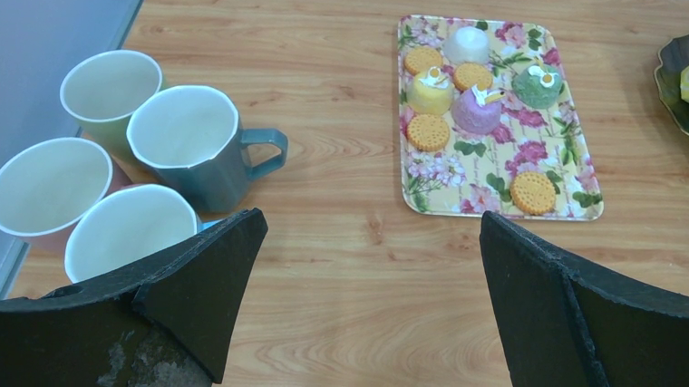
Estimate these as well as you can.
1. Check the distance from my fingertips to the yellow cake located at (431, 88). I need it in inches. Reply in plain English.
Roughly 12.9 in.
2. By how much, and which way, is the purple cake located at (477, 108) off to the side of the gripper, in inches? Reply in plain English.
Just about 4.7 in to the right.
3. Is the white cake located at (466, 44) sitting left or right of the fingertips? Reply in plain English.
The white cake located at (466, 44)? right.
4. Looking at this frame, how far are the fingertips from the floral tray located at (455, 178), in inches? Reply in plain English.
11.4 in away.
5. What is the remaining forward travel for the fingers to reach the purple cake located at (477, 108), in inches? Reply in plain English.
Approx. 9.9 in.
